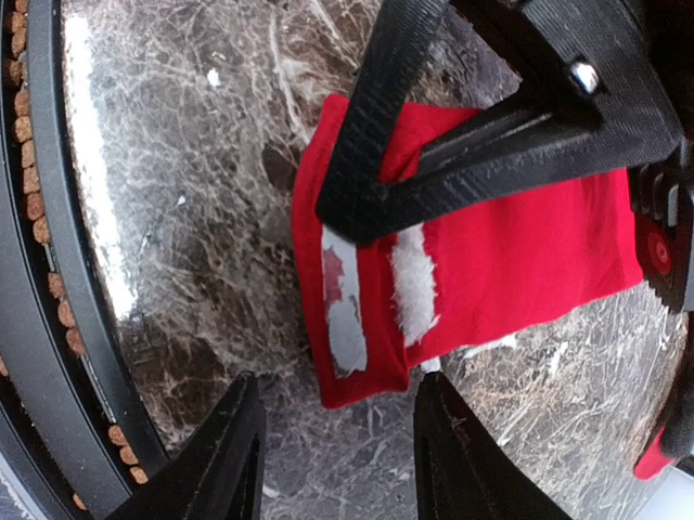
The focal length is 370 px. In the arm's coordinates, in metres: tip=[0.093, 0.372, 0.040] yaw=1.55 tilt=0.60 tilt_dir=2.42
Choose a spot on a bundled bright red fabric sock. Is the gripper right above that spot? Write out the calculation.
Bundled bright red fabric sock: pixel (497, 268)
Spot straight below the gripper: (309, 357)
Error right in the picture ≈ 0.069 m
Error up in the picture ≈ 0.020 m
Picture right, in the arm's axes = (cos(yaw), sin(yaw)) = (cos(1.55), sin(1.55)) = (0.021, 1.000)
Picture up, in the arm's axes = (-sin(yaw), cos(yaw)) = (-1.000, 0.021)
Move = error right * picture right + error up * picture up = 0.069 * (0.021, 1.000) + 0.020 * (-1.000, 0.021) = (-0.019, 0.069) m
Target = tip + move = (0.093, 0.372) + (-0.019, 0.069) = (0.074, 0.441) m
Length of the move = sqrt((-0.019)^2 + 0.069^2) = 0.072 m
Lined up (within 0.02 m)? 0.072 >= 0.02, so no
